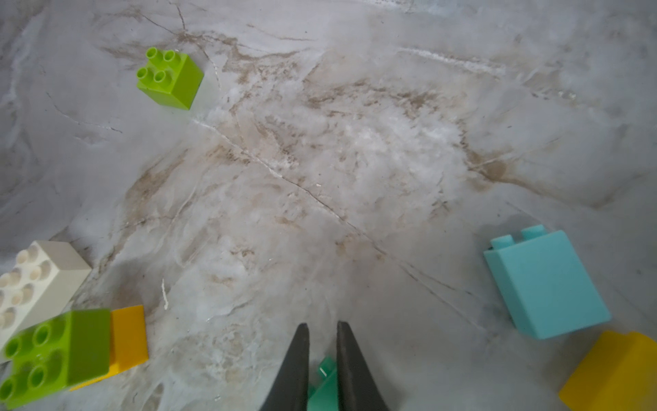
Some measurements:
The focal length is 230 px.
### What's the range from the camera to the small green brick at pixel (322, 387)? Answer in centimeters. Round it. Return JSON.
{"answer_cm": 11}

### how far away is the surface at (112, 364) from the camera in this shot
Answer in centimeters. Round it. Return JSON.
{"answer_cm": 13}

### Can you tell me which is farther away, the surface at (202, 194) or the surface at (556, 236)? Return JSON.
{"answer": "surface at (202, 194)"}

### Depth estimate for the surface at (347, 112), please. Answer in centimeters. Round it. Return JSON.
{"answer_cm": 16}

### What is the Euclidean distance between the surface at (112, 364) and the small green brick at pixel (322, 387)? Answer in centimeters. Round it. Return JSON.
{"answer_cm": 12}

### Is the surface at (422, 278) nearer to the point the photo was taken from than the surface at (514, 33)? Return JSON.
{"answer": true}

